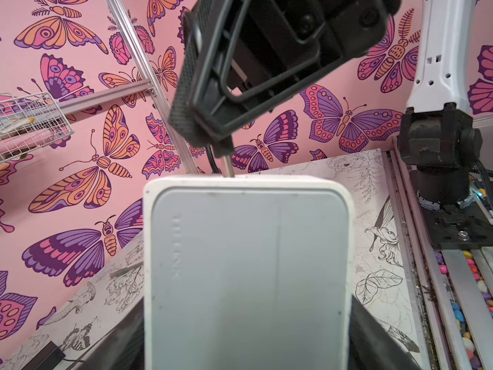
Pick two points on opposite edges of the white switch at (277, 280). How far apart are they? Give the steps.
Physical span: about 6.8 cm
Edge pixels: (144, 280), (351, 280)
Apparent span = 351 - 144 = 207 px
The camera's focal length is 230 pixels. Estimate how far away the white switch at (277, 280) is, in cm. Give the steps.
Distance from the camera = focal length * physical span / apparent span = 230 * 6.8 / 207 = 7.6 cm
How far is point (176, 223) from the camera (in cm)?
7.5
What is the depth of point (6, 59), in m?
0.558
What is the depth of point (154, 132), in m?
0.883
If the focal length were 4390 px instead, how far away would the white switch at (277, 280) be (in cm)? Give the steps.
Distance from the camera = focal length * physical span / apparent span = 4390 * 6.8 / 207 = 144.2 cm
